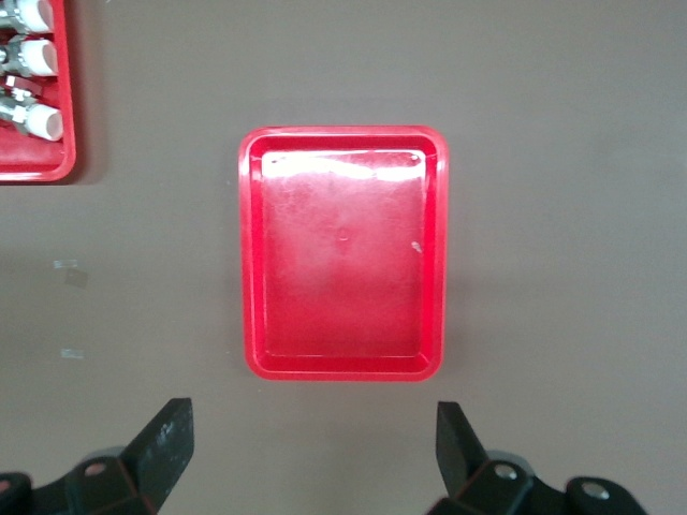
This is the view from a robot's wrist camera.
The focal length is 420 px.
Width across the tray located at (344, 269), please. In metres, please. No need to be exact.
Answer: The tray located at (344, 269) is roughly 0.27 m across.
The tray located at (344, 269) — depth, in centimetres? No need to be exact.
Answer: Along the camera's viewing axis, the tray located at (344, 269) is 57 cm out.
